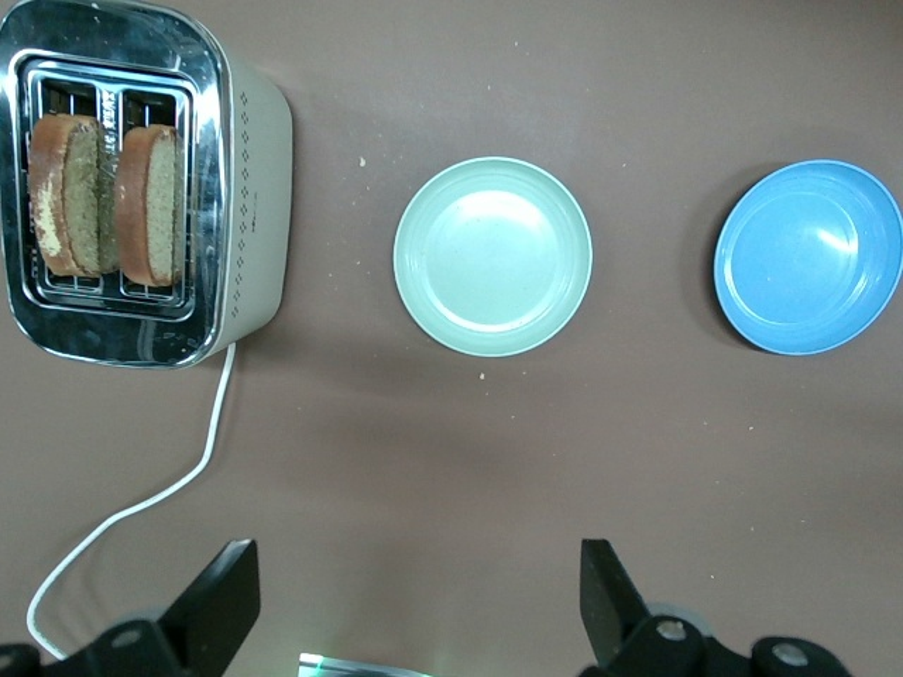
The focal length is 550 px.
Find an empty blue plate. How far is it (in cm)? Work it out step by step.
Location: (806, 257)
Edges: (807, 161), (807, 354)
Size in pixels = 354 − 161 = 193 px
Physical size ≈ 19.9 cm
Depth = focal length × physical size ÷ size in pixels = 550 × 19.9 ÷ 193 = 56.7 cm
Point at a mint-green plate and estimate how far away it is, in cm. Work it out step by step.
Location: (493, 257)
Edges: (392, 257), (591, 257)
Size in pixels = 591 − 392 = 199 px
Physical size ≈ 19.9 cm
Depth = focal length × physical size ÷ size in pixels = 550 × 19.9 ÷ 199 = 55.0 cm
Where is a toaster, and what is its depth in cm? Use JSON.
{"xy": [253, 212], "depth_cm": 43.3}
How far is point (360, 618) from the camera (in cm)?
65.9
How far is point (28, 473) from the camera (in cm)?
60.6
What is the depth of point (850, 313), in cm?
57.4
